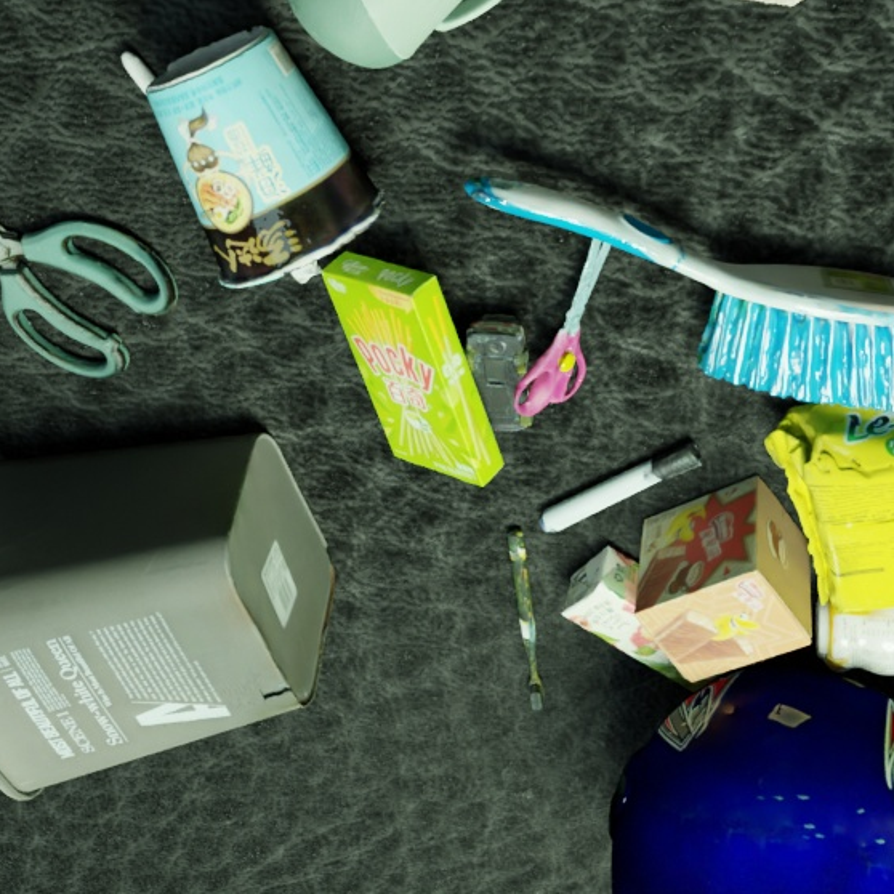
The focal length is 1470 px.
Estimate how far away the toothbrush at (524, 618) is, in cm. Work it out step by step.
Opposite edges: (514, 525), (540, 709)
Physical span across the line of sight ~ 14.0 cm
Apparent span = sqrt((540 - 514)**2 + (709 - 525)**2) = 186 px
Depth = focal length * physical span / apparent span = 1470 * 14.0 / 186 = 110.6 cm
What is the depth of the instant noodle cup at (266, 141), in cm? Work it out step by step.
Opposite edges: (203, 46), (307, 279)
Physical span across the line of sight ~ 14.5 cm
Apparent span = sqrt((307 - 203)**2 + (279 - 46)**2) = 255 px
Depth = focal length * physical span / apparent span = 1470 * 14.5 / 255 = 83.6 cm
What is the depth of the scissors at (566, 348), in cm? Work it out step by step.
Opposite edges: (609, 245), (521, 416)
Physical span across the line of sight ~ 12.0 cm
Apparent span = sqrt((609 - 521)**2 + (416 - 245)**2) = 192 px
Depth = focal length * physical span / apparent span = 1470 * 12.0 / 192 = 91.9 cm
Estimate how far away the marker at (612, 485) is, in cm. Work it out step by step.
Opposite edges: (539, 525), (698, 451)
Physical span across the line of sight ~ 12.1 cm
Apparent span = sqrt((698 - 539)**2 + (525 - 451)**2) = 175 px
Depth = focal length * physical span / apparent span = 1470 * 12.1 / 175 = 101.6 cm
